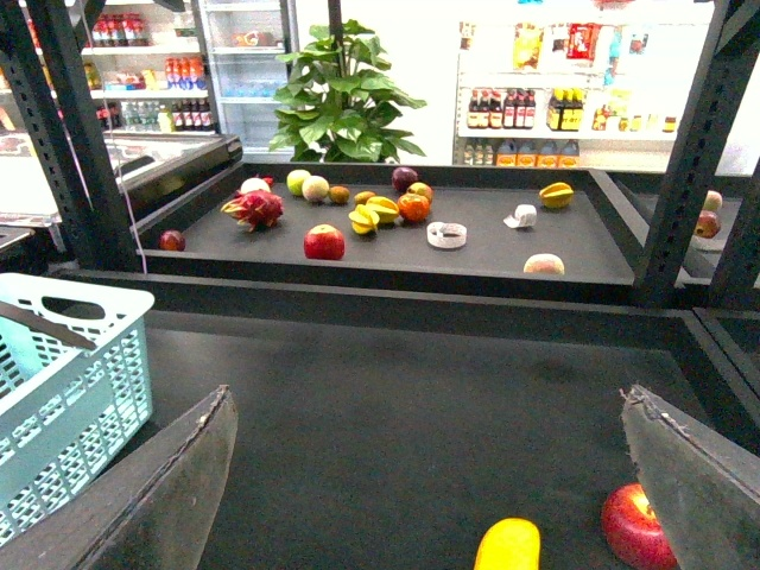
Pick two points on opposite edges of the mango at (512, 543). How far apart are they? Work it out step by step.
Actual span: about 6.0 cm
Edges: (480, 543), (540, 543)
Span in the image = 540 - 480 = 60 px
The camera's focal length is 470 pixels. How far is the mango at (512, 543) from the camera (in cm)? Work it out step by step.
Depth = focal length * actual span / span in the image = 470 * 6.0 / 60 = 47.0 cm
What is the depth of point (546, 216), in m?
1.300
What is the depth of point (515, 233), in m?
1.211
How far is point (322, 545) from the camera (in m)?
0.515
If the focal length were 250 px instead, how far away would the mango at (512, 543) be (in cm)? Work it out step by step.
Depth = focal length * actual span / span in the image = 250 * 6.0 / 60 = 25.0 cm
